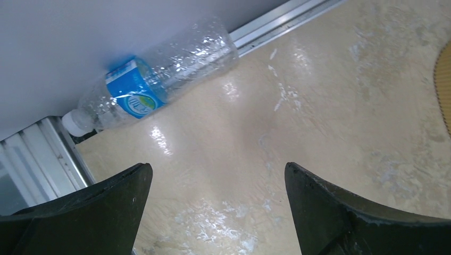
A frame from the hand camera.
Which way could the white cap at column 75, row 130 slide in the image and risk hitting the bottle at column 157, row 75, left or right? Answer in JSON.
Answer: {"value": "right"}
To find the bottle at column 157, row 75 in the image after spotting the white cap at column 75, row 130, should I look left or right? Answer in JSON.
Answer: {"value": "right"}
